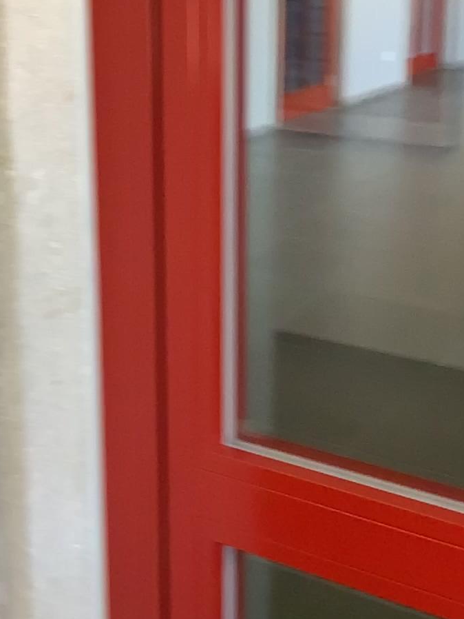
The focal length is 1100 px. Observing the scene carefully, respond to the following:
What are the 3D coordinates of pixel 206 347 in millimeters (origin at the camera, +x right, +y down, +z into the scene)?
(-23, 34, 1018)

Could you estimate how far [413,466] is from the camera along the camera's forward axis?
343cm

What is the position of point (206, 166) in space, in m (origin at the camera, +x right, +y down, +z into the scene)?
(-0.02, -0.12, 0.95)

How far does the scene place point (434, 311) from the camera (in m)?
4.65

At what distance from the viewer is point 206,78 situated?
0.92m

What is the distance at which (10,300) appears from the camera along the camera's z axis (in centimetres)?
102

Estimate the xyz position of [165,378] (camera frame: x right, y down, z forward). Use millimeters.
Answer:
(-63, 64, 1047)

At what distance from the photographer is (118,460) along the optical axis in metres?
1.11

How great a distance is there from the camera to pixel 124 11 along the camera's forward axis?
3.09ft

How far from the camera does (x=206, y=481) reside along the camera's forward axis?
1048mm

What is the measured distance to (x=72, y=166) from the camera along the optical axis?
0.99m

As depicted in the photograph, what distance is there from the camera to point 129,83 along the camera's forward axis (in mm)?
966
